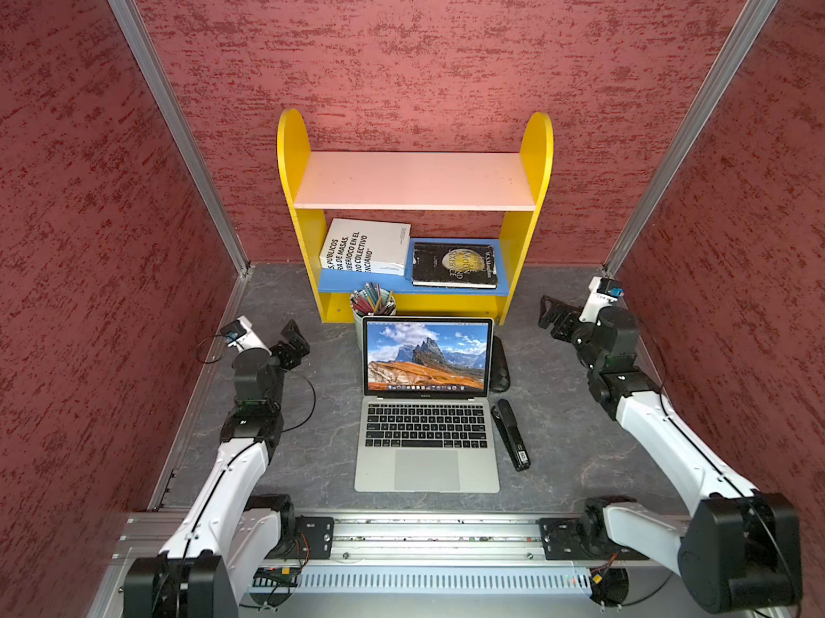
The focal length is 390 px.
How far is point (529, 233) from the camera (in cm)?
82.7
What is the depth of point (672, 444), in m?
0.495
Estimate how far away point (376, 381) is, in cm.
92.7
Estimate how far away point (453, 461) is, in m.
0.845
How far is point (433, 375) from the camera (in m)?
0.926
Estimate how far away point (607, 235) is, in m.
1.188
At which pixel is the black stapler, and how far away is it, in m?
(502, 413), 0.872 m
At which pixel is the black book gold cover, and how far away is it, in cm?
(435, 265), 101.1 cm
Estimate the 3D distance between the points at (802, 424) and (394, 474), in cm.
74.4
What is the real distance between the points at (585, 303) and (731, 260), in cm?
36.3
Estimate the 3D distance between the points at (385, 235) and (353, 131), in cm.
26.9
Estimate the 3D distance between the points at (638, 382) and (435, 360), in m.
0.428
